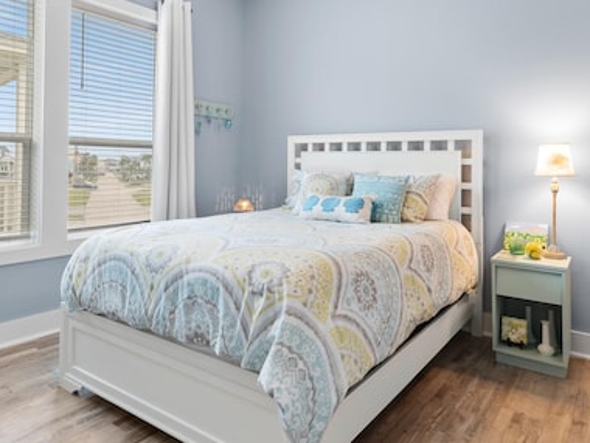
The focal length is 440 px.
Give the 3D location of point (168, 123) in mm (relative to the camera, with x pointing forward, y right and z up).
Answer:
(3547, -1033, 806)

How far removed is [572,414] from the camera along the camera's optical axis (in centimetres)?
218

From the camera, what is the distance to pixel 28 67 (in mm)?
2903

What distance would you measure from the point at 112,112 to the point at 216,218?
1374 mm

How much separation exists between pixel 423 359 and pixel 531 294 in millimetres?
781

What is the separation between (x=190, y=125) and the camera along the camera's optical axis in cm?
370

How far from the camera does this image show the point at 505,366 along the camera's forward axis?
268 cm

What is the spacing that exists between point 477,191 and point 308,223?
1.21 meters

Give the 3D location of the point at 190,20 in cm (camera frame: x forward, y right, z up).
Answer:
(363, -90, 171)

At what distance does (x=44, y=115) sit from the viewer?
2.94 meters

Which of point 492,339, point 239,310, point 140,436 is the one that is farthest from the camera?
point 492,339

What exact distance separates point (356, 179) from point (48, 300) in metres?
2.28

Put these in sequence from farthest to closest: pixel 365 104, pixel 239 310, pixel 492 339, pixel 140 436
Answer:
1. pixel 365 104
2. pixel 492 339
3. pixel 140 436
4. pixel 239 310

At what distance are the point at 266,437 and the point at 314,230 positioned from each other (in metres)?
1.09

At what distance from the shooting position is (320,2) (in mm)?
3787

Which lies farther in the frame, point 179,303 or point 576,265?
point 576,265

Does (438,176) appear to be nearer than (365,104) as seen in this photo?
Yes

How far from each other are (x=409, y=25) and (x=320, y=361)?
2.80 metres

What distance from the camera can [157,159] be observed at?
11.6 ft

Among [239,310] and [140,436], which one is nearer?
[239,310]

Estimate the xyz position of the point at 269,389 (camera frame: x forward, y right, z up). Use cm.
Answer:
(144, -8, -51)

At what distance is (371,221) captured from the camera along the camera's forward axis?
281 centimetres

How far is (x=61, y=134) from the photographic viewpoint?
9.98ft
